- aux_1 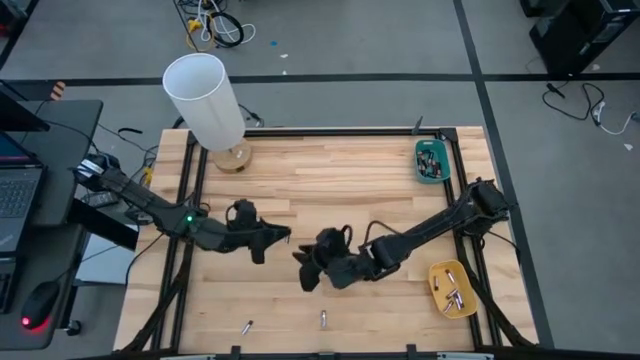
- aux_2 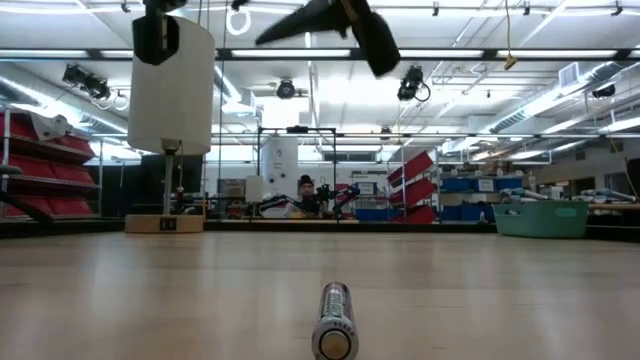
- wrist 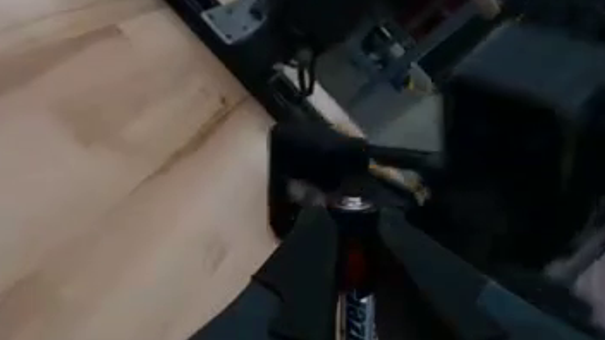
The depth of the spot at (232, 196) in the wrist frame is 52.6 centimetres.
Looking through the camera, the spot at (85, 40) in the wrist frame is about 49.8 centimetres away.
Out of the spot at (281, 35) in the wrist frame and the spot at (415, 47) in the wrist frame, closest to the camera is the spot at (281, 35) in the wrist frame.
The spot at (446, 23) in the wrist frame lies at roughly 337.4 centimetres from the camera.
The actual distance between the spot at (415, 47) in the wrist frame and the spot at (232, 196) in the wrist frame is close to 315.2 centimetres.
